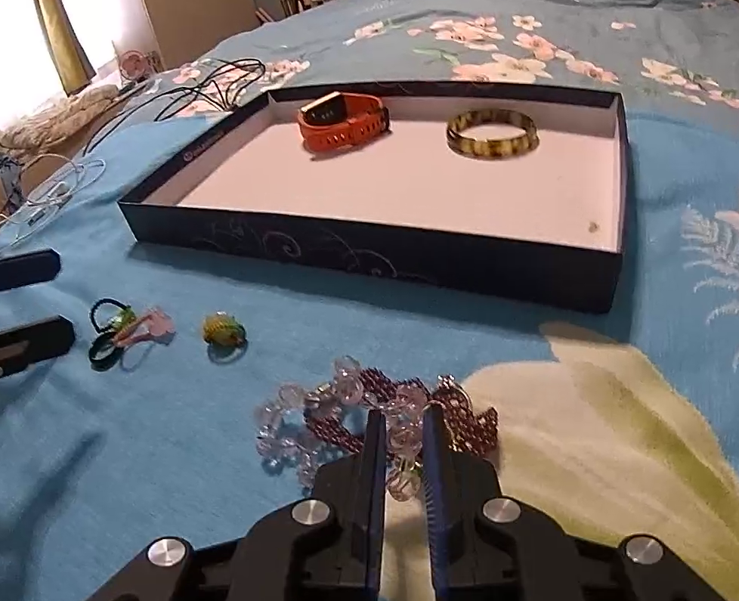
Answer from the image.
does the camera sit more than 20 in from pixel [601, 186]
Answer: No.
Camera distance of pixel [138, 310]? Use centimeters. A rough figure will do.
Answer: Approx. 24 cm.
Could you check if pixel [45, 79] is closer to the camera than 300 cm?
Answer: Yes.
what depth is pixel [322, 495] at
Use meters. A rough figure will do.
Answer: Approx. 0.08 m.
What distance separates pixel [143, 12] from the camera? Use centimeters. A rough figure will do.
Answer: Approx. 192 cm.
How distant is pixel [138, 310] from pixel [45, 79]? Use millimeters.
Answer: Approx. 2622 mm.
